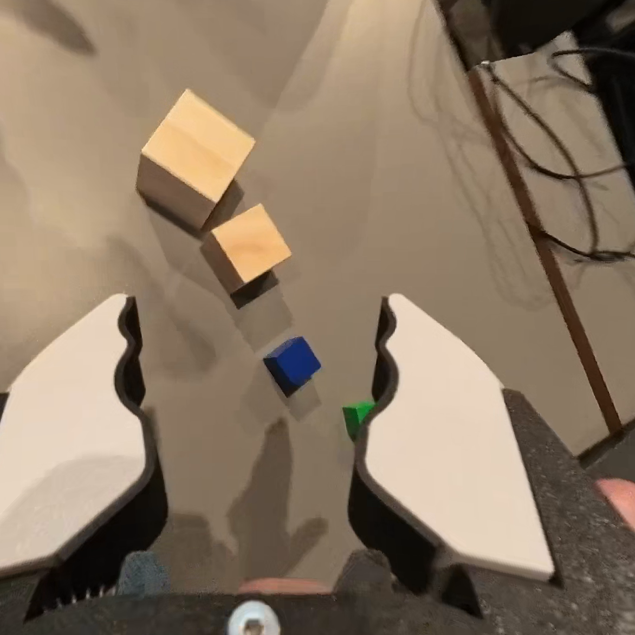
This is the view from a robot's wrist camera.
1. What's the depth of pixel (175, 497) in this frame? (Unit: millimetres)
266
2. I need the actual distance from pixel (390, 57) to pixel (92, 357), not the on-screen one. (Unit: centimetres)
40.5
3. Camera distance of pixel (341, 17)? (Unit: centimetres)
38.2
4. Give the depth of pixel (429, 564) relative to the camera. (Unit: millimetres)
67
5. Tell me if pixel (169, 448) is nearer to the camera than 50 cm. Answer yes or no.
Yes
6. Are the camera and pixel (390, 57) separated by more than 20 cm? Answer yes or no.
Yes
